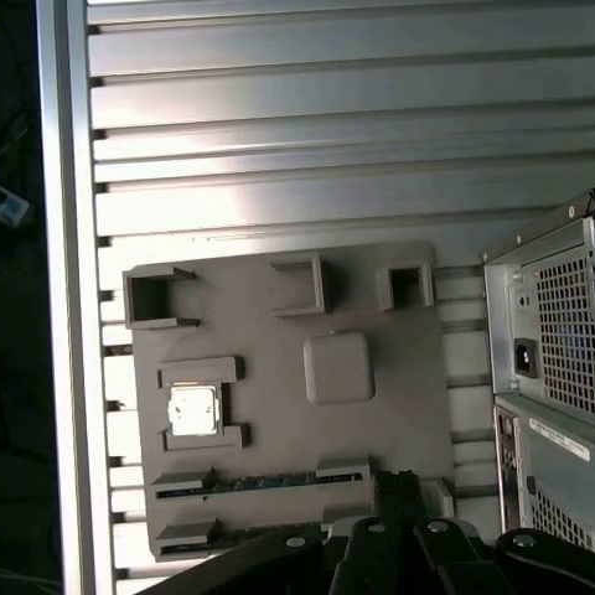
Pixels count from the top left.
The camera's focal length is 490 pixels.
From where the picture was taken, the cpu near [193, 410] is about 33 centimeters away.
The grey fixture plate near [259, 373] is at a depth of 35 centimeters.
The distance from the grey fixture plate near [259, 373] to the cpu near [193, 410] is 5 centimeters.
